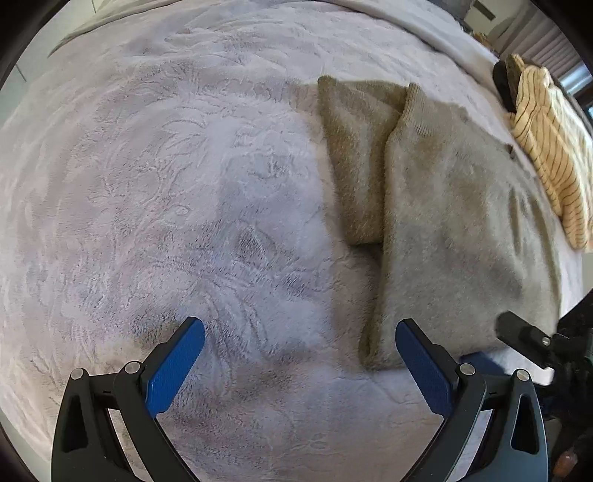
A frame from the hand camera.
1. What depth does the camera see the bedspread at (185, 185) at? In meters, please. Use a full sentence.
The bedspread at (185, 185) is at a depth of 0.130 m.
2. Where along the depth axis is point (217, 378), counting from the camera? In meters, please. Use a full sentence.
Point (217, 378) lies at roughly 0.112 m from the camera.
3. Please compute the straight-line distance between point (217, 378) and point (276, 176). In meters, please. Tell me briefly.
Straight-line distance, point (217, 378) to point (276, 176): 0.132 m.
4. Looking at this photo, what's the depth of point (138, 283)? In meters, please. Use a full sentence.
Point (138, 283) appears at a camera distance of 0.112 m.
5. How far is point (412, 420) from where the picture was taken? In meters, please. Use a full sentence.
In this image, the depth of point (412, 420) is roughly 0.127 m.
